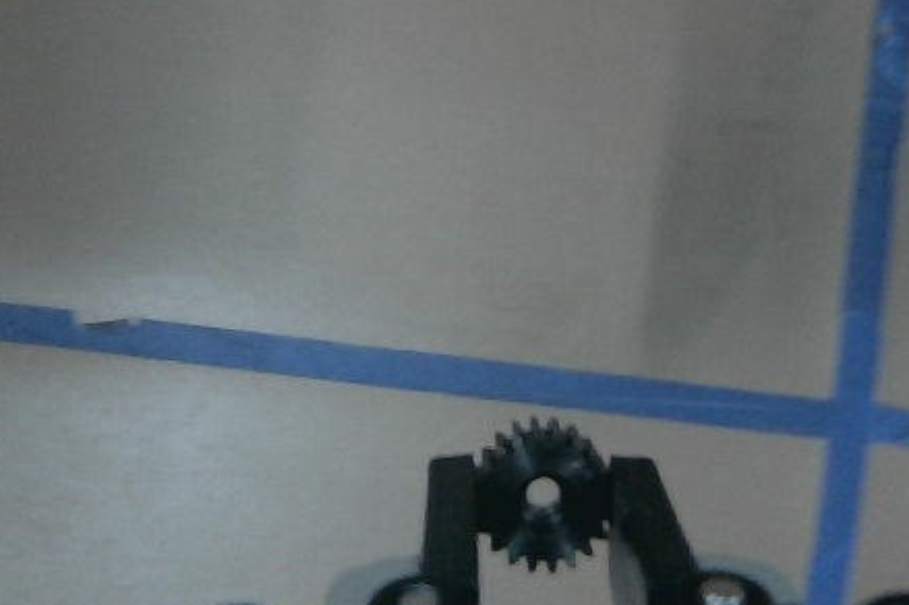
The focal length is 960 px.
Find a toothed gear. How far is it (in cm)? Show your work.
Location: (545, 533)
Endpoints: (542, 427), (542, 560)
Size in the image = 560 - 427 = 133 px
True size: about 2.0 cm
Distance from the camera = focal length * true size / size in the image = 960 * 2.0 / 133 = 14.4 cm
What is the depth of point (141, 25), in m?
0.23
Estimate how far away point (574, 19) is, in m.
0.23
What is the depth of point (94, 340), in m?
0.24
